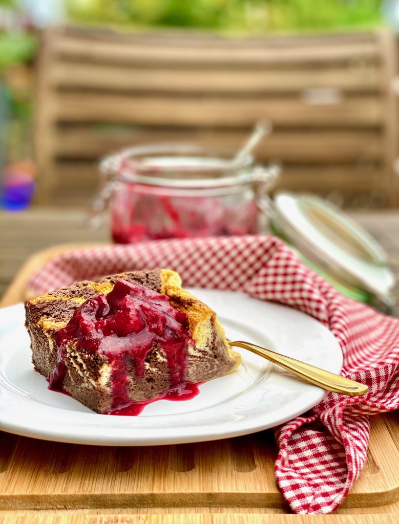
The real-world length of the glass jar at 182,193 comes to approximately 12.5cm.
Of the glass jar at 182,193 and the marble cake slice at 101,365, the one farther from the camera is the glass jar.
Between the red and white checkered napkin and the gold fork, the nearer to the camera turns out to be the gold fork.
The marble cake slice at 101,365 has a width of 7.6cm.
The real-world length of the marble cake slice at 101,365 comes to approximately 11.8cm.
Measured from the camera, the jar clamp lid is 76.4cm away.
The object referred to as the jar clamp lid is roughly 11.9cm long.
